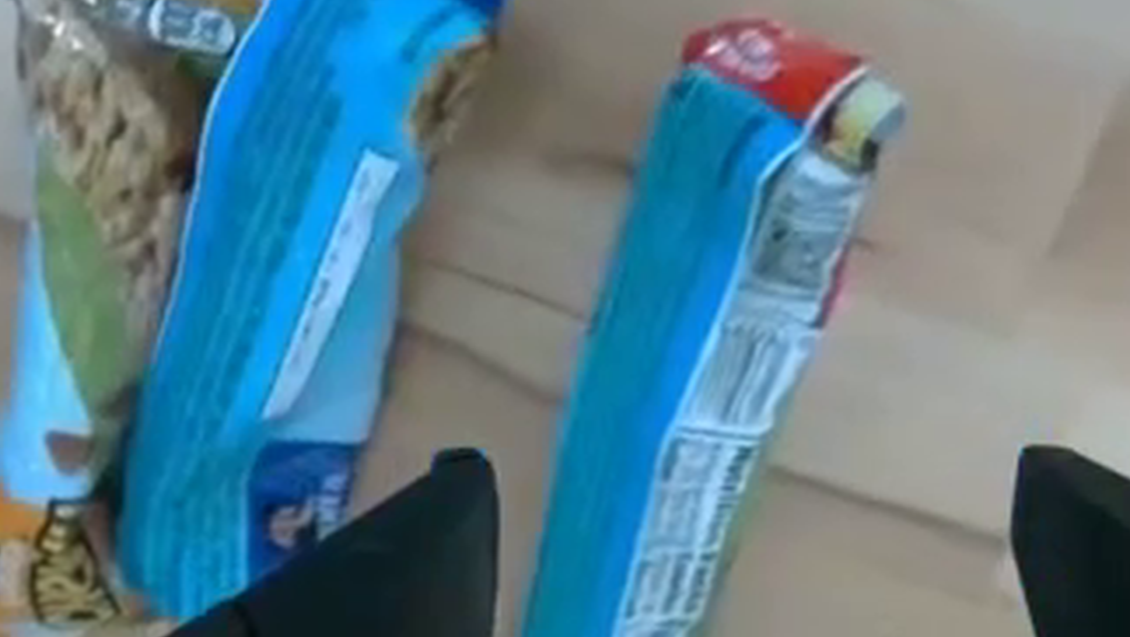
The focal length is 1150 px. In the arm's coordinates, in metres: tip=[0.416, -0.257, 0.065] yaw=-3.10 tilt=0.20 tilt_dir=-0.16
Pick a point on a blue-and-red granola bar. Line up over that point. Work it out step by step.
Blue-and-red granola bar: at (690, 407)
Where the gripper would land: (823, 344)
Gap right in the picture ~ -0.017 m
Gap up in the picture ~ -0.008 m
Picture right, in the arm's axes = (cos(yaw), sin(yaw)) = (cos(-3.10), sin(-3.10)) = (-0.999, -0.042)
Picture up, in the arm's axes = (-sin(yaw), cos(yaw)) = (0.042, -0.999)
Move = gap right * picture right + gap up * picture up = -0.017 * (-0.999, -0.042) + (-0.008) * (0.042, -0.999) = (0.017, 0.009) m
New position = tip + move = (0.416, -0.257) + (0.017, 0.009) = (0.433, -0.248) m
Length of the move = sqrt(0.017**2 + 0.009**2) = 0.019 m
Lined up before moving (within 0.02 m)? 0.019 < 0.02, so yes
